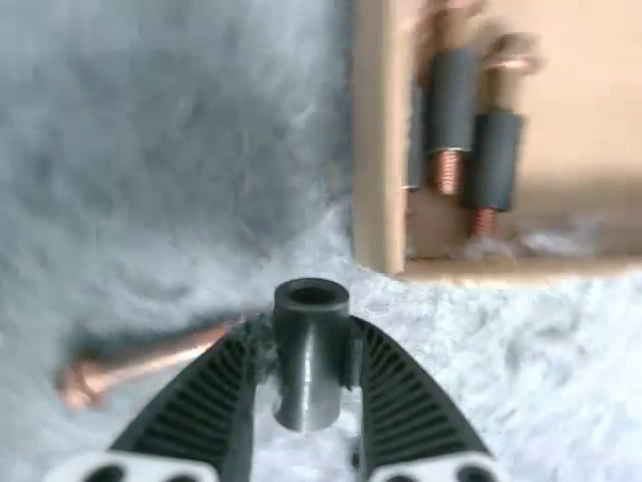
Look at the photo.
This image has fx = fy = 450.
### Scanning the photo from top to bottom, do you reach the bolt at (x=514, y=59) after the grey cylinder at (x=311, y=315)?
no

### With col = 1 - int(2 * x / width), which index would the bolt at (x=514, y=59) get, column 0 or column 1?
column 0

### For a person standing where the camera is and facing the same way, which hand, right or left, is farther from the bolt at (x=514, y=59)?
left

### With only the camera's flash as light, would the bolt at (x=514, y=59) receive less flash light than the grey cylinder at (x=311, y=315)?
yes

